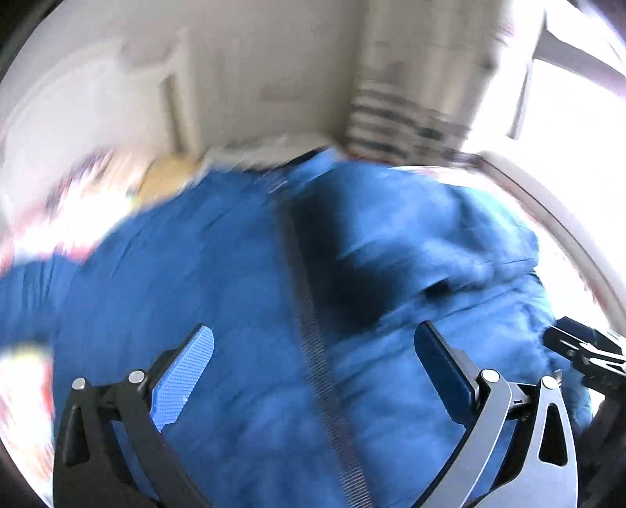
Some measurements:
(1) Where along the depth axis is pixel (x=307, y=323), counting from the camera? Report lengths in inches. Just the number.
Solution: 6.7
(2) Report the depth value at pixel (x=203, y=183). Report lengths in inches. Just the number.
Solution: 11.8
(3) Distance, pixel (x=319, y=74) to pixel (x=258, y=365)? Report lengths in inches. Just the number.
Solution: 41.7
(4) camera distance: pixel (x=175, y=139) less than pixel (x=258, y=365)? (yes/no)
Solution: No
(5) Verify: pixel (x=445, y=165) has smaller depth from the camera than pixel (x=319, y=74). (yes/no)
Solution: Yes
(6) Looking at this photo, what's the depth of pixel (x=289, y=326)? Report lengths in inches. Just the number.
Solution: 6.7
